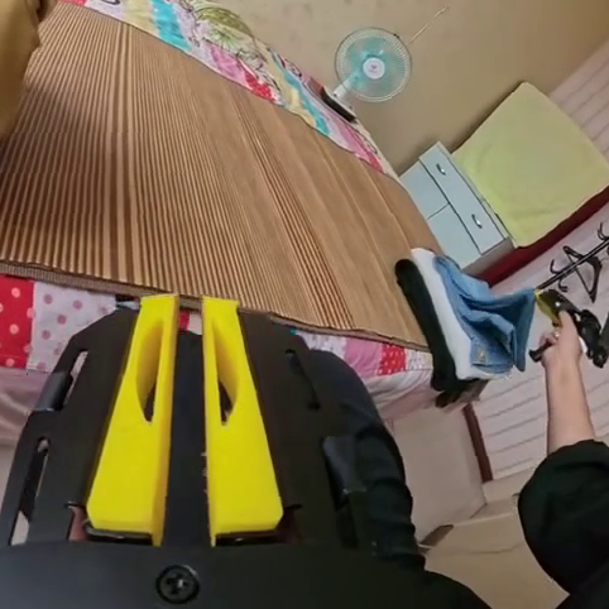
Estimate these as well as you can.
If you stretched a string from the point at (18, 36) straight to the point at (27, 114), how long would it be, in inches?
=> 8.6 in
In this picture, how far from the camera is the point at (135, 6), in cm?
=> 82.0 cm
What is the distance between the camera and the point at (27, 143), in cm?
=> 30.2 cm
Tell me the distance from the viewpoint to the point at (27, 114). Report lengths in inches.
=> 12.5 in
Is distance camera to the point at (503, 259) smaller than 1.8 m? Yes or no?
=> no
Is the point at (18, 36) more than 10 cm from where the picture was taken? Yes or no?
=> yes
